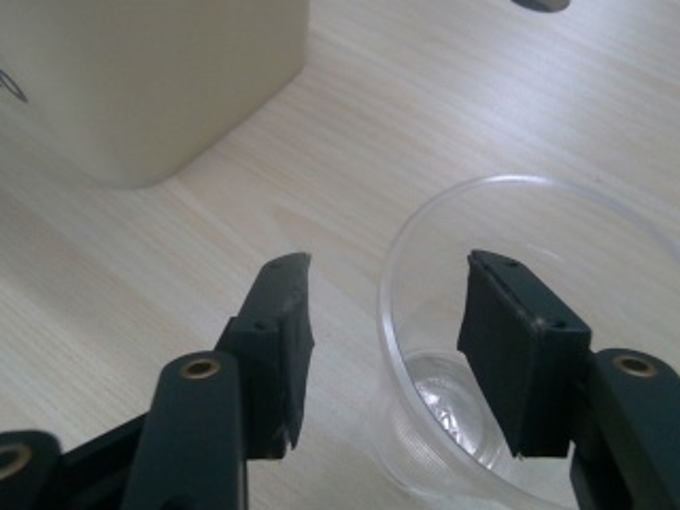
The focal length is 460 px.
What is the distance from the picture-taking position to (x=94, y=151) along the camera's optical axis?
188 mm

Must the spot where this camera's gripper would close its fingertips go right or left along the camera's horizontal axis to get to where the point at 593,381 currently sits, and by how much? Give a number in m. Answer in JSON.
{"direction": "right", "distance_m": 0.027}

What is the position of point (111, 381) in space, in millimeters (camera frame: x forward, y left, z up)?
(167, 82, -46)

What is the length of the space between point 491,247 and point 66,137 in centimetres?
18.5

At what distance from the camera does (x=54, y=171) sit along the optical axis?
211mm

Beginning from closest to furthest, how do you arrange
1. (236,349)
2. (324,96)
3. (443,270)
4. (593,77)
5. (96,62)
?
(236,349)
(96,62)
(443,270)
(324,96)
(593,77)

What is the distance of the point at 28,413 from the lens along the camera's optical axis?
0.525ft

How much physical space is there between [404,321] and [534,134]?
0.133m

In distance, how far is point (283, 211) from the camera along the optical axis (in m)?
0.208

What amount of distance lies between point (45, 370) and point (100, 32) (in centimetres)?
11.8

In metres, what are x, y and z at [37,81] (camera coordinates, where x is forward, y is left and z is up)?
(0.160, 0.105, 0.060)

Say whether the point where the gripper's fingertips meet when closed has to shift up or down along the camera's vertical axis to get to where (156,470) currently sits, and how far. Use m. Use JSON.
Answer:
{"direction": "down", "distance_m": 0.017}

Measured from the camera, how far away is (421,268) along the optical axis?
199 mm

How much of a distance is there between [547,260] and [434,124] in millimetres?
91

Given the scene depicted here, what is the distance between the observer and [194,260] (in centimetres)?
19.3

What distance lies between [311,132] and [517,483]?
177 mm

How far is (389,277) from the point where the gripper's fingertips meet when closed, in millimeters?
80

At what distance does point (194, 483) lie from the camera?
1.88 inches

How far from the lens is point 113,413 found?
0.532ft

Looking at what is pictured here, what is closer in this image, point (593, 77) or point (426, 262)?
point (426, 262)

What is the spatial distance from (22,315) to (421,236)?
0.164 metres

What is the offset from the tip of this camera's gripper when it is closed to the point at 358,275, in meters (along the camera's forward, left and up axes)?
(0.083, 0.002, -0.002)

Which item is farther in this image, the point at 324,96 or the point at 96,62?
the point at 324,96

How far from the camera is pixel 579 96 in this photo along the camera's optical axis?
10.37 inches

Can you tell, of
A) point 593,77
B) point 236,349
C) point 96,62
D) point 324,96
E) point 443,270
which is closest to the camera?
point 236,349

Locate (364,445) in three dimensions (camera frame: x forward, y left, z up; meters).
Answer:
(0.162, -0.009, -0.067)

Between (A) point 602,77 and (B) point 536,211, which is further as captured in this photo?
(A) point 602,77
